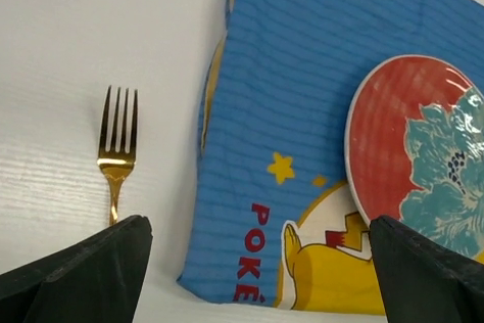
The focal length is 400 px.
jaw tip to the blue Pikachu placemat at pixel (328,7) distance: 11.7 inches
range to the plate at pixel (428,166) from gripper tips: 12.2 inches
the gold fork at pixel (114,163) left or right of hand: left
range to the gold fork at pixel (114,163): 11.5 inches
